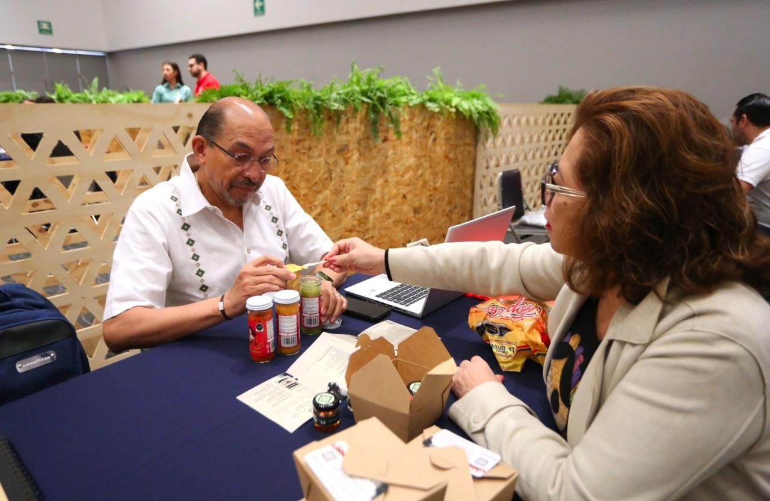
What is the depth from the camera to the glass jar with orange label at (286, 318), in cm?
132.1
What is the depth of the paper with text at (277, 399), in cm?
112.9
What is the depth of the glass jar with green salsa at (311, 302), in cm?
146.8
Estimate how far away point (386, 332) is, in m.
1.509
